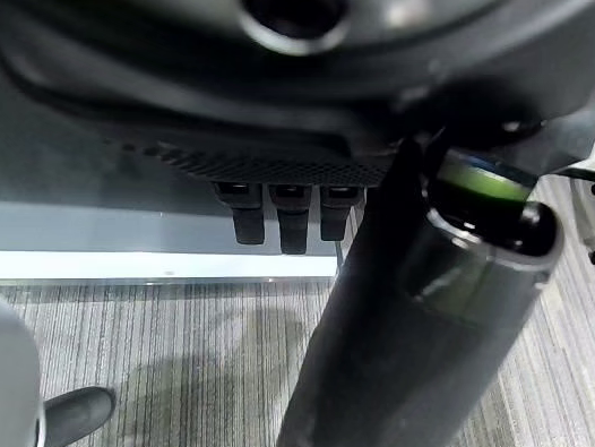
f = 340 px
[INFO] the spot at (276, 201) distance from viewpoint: 13.6 cm.
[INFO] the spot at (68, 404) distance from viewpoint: 49.5 cm.
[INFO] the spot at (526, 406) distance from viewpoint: 72.3 cm.
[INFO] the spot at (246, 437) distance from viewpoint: 59.9 cm.
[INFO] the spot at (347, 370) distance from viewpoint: 7.6 cm.
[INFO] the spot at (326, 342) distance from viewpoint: 8.4 cm.
